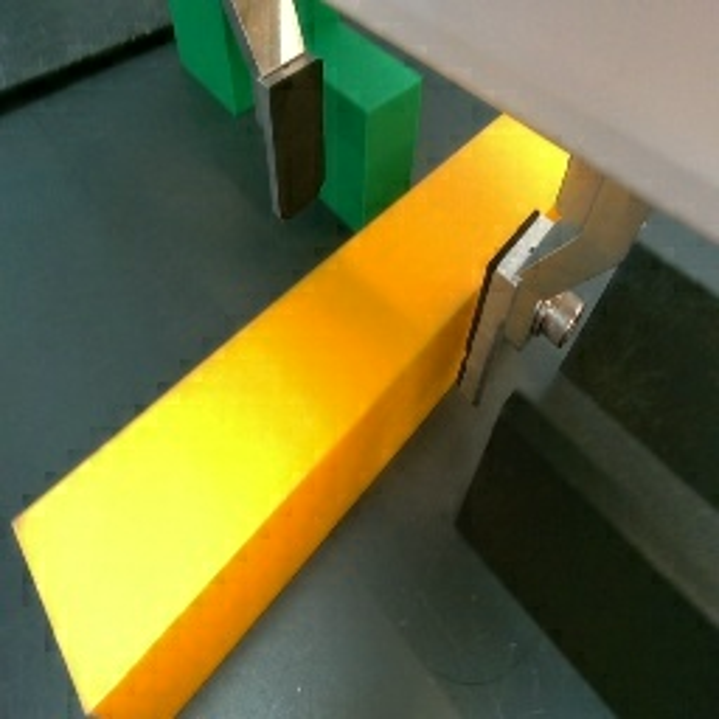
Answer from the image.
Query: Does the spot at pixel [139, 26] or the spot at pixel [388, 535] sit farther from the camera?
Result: spot at pixel [139, 26]
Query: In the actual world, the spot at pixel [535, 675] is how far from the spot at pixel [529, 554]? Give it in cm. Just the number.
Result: 2.7
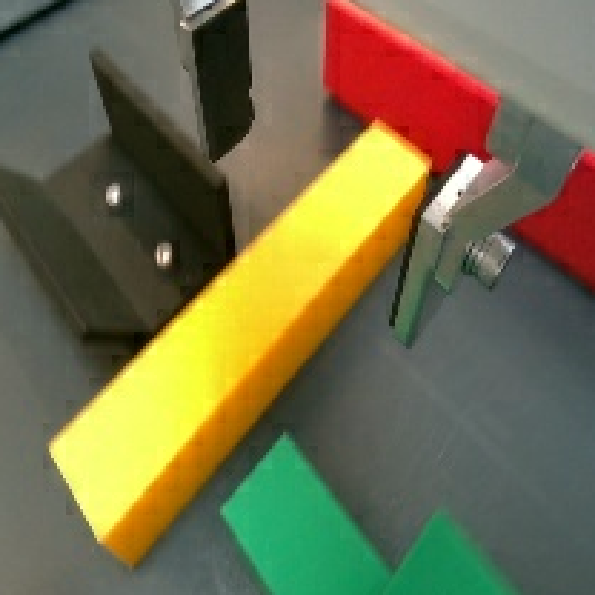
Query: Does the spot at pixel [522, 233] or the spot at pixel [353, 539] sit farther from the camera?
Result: spot at pixel [522, 233]
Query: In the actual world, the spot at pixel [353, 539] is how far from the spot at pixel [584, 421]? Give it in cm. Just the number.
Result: 13.6
